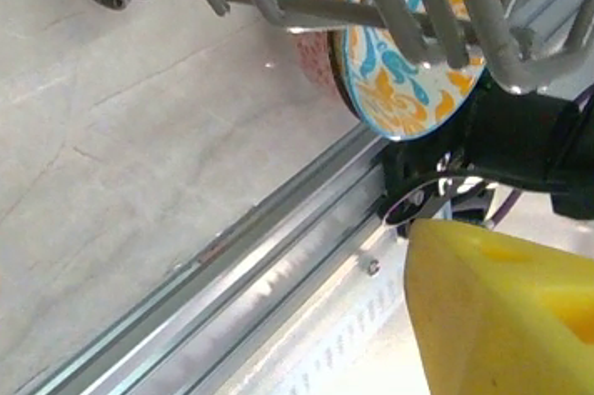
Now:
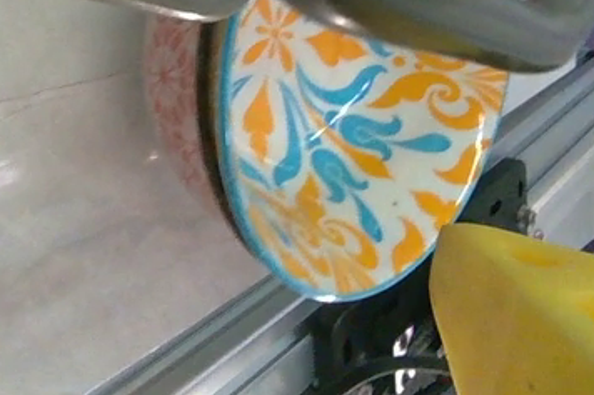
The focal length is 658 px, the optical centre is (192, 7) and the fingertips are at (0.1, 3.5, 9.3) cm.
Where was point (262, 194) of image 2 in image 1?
[356, 84]
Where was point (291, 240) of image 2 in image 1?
[376, 108]
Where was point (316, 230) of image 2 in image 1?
[389, 101]
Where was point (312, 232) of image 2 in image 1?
[387, 103]
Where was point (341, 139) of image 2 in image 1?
[399, 44]
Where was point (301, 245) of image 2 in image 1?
[382, 111]
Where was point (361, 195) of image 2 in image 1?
[414, 78]
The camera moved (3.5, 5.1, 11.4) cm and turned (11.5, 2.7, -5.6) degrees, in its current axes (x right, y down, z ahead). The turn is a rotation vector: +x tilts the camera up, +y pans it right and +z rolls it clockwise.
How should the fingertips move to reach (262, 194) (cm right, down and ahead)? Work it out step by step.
In image 1: (356, 84)
Lens distortion: small
With the camera's turn undone = (356, 84) rotated by (-11.5, -2.7, 5.6) degrees = (315, 236)
Disparity in x = 315 - 262 = 53 px
Pixels from centre = 315 - 192 = 123 px
Depth = (focal length * move right - pixels from centre * move ahead) / disparity = (658 * 3.5 - 123 * 11.4) / 53 = (2303 - 1402.2) / 53 = 900.8 / 53 = 17.0 cm
Right of the camera = (x - centre x) * depth / focal length = (262 - 192) * 17.0 / 658 = 1.8 cm
Down from the camera = (y - centre y) * depth / focal length = (194 - 7) * 17.0 / 658 = 4.8 cm
From the fingertips = (right, down, depth) - fingertips = (1.8, 4.8, 17.0) - (0.1, 3.5, 9.3) = (1.7, 1.3, 7.7) cm
Would the fingertips close on that exact spot? no
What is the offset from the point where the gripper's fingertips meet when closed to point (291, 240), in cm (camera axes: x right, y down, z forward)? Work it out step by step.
In image 1: (376, 108)
Lens distortion: small
With the camera's turn undone = (376, 108) rotated by (-11.5, -2.7, 5.6) degrees = (334, 264)
Disparity in x = 334 - 291 = 43 px
Pixels from centre = 334 - 192 = 142 px
Depth = (focal length * move right - pixels from centre * move ahead) / disparity = (658 * 3.5 - 142 * 11.4) / 43 = (2303 - 1618.8) / 43 = 684.2 / 43 = 15.9 cm
Right of the camera = (x - centre x) * depth / focal length = (291 - 192) * 15.9 / 658 = 2.4 cm
Down from the camera = (y - centre y) * depth / focal length = (240 - 7) * 15.9 / 658 = 5.6 cm
From the fingertips = (right, down, depth) - fingertips = (2.4, 5.6, 15.9) - (0.1, 3.5, 9.3) = (2.3, 2.1, 6.6) cm
Would the fingertips close on that exact spot? no
